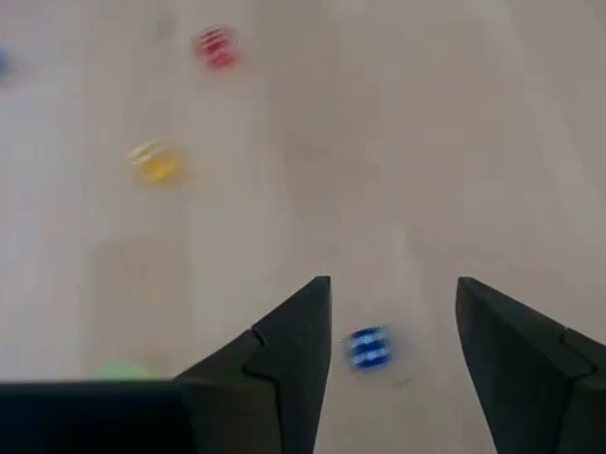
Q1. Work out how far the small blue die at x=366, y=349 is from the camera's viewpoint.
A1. 0.158m

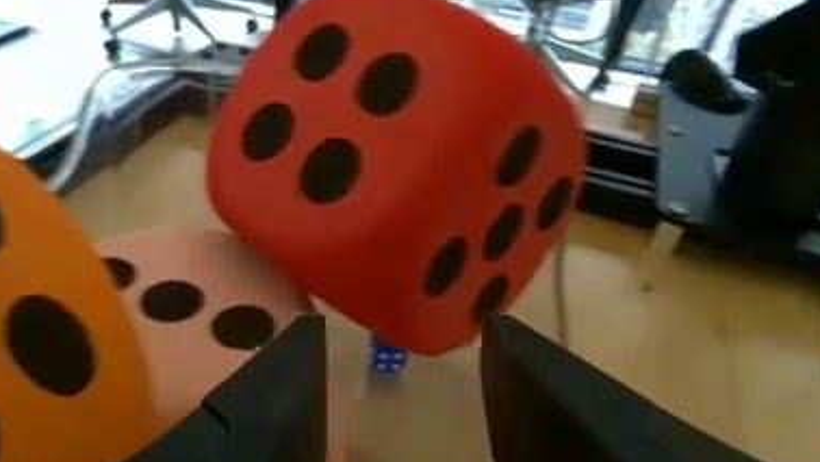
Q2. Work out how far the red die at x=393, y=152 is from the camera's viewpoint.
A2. 0.165m

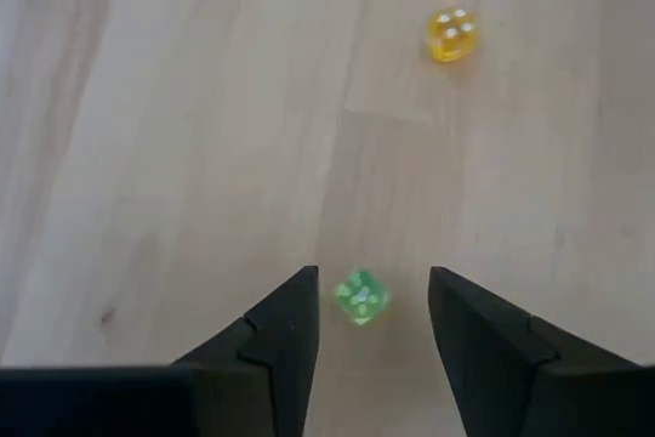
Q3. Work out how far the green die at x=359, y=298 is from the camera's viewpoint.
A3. 0.125m

